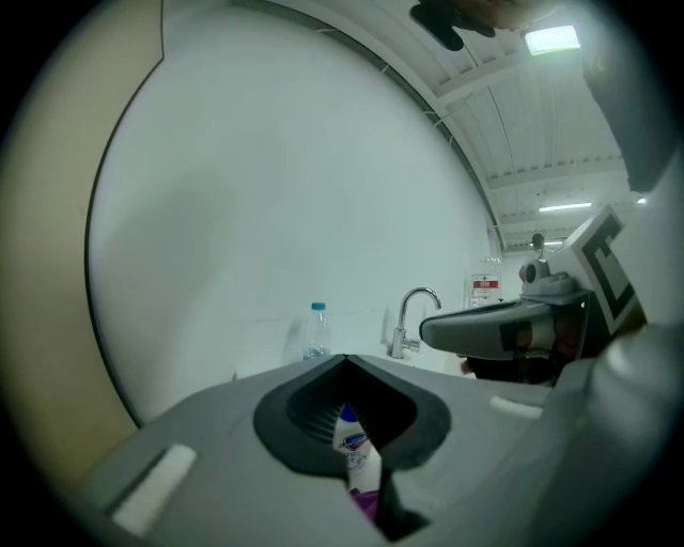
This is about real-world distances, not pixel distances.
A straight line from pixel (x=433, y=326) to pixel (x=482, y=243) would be 2.568 m long.
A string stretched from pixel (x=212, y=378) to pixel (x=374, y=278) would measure 0.545 m.
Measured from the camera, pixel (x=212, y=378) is 0.264 m away.
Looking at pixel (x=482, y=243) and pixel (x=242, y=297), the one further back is pixel (x=482, y=243).
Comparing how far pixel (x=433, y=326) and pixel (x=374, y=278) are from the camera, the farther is pixel (x=374, y=278).
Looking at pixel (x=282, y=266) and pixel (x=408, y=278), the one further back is pixel (x=408, y=278).
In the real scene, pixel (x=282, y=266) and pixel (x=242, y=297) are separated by 0.119 m, point to point.
